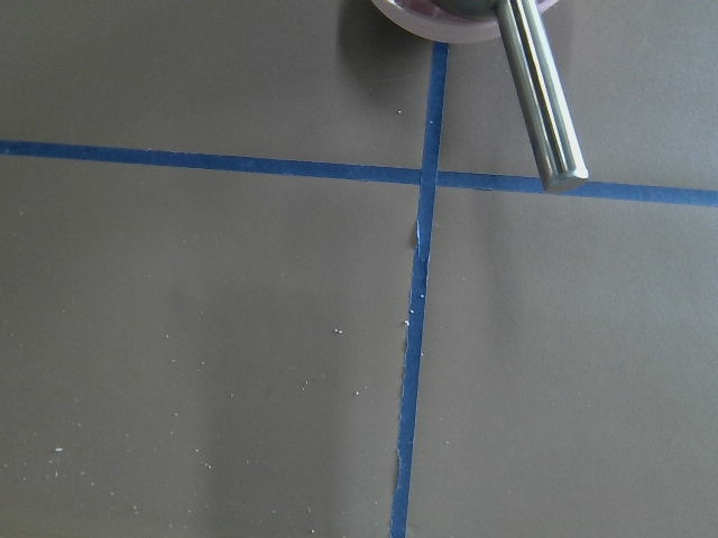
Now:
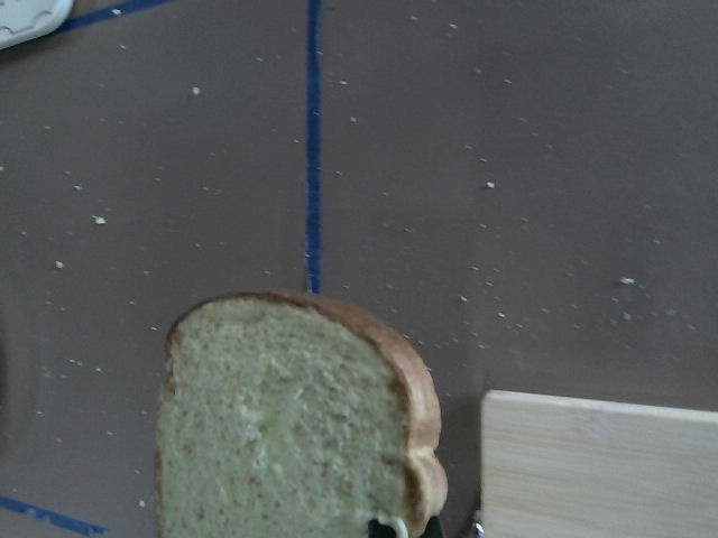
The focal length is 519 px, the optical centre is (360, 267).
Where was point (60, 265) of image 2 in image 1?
out of view
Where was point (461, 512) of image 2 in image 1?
out of view
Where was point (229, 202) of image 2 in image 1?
out of view
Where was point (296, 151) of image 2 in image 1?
out of view
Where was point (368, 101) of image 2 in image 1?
out of view
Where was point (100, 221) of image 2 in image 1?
out of view
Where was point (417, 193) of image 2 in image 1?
out of view
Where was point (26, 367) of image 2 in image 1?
out of view
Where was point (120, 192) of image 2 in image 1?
out of view
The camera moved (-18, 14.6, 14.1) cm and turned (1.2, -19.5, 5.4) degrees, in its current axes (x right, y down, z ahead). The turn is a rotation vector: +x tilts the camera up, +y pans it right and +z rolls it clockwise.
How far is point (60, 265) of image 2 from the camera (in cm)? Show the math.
Same point in image 1: out of view, so can't triangulate
Depth by eye ≈ 41.1 cm
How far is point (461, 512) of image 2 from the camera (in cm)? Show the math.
Same point in image 1: out of view, so can't triangulate
Depth by eye ≈ 27.7 cm
